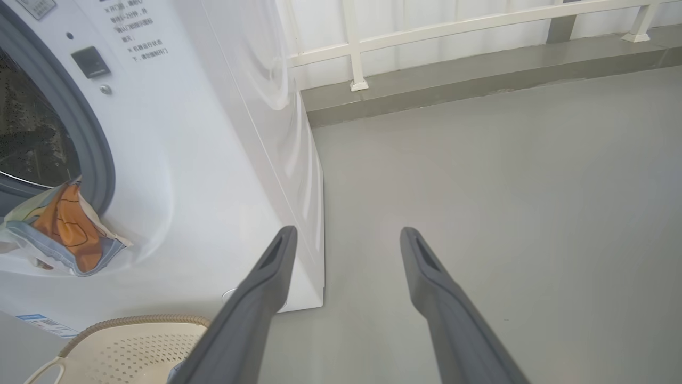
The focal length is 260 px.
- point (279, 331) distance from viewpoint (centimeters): 46.4
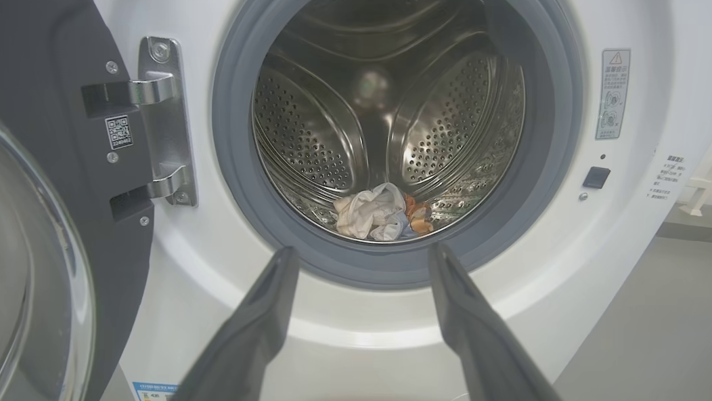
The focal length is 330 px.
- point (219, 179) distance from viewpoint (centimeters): 30.4
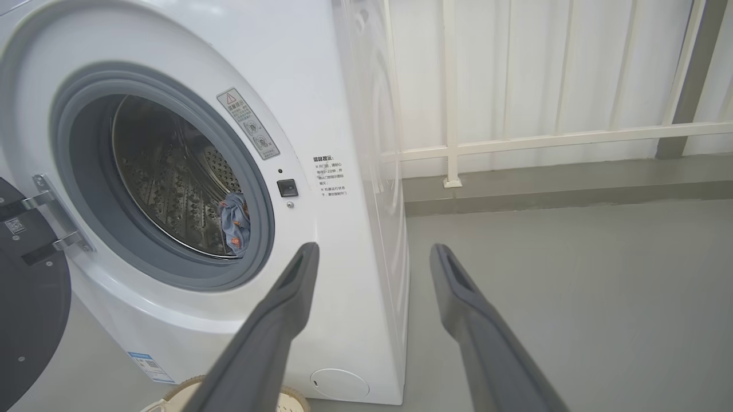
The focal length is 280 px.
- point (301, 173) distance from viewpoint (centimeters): 32.7
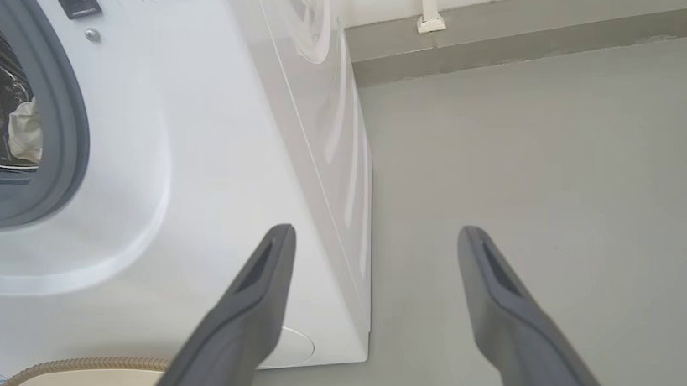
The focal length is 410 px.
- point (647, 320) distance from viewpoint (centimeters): 45.4
